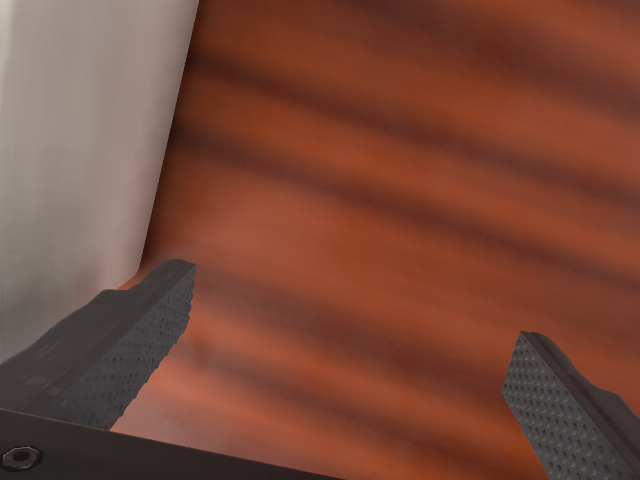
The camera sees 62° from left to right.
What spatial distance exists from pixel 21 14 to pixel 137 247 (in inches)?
5.52

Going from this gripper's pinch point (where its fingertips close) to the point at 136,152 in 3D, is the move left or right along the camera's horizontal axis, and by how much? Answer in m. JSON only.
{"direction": "left", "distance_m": 0.082}

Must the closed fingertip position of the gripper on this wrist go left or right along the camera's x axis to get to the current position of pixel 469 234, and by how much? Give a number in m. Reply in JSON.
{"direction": "right", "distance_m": 0.060}

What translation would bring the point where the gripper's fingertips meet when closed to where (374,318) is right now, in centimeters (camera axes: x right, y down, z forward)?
(1.6, 0.8, 8.0)

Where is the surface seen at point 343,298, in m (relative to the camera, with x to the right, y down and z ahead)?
(0.012, 0.029, 0.262)

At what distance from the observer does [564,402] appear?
0.141 metres

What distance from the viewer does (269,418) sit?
10.99 inches

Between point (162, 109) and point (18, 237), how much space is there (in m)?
0.098

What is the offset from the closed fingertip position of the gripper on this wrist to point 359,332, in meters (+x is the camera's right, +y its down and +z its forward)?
(0.009, 0.016, 0.082)

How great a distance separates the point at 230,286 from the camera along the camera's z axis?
263 mm

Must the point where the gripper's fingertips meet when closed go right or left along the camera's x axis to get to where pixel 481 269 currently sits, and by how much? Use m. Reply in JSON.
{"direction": "right", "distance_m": 0.067}

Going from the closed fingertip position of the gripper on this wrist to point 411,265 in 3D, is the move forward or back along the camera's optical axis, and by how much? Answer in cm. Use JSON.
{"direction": "forward", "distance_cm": 7.3}

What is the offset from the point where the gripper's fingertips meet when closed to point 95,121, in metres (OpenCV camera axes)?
(-0.081, -0.067, -0.017)

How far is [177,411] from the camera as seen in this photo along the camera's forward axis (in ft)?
0.921

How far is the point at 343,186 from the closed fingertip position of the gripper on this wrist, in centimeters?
8.6

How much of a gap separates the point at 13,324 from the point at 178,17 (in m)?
0.129

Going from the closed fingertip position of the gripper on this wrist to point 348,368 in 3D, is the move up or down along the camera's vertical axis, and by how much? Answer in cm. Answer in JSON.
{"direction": "down", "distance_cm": 3.5}

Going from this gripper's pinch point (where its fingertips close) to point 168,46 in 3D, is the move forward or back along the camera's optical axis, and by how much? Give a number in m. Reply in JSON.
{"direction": "forward", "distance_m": 0.025}

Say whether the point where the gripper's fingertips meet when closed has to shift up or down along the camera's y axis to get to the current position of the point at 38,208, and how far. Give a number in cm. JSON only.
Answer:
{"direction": "up", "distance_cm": 3.9}

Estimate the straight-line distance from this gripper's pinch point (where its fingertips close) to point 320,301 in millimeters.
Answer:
80
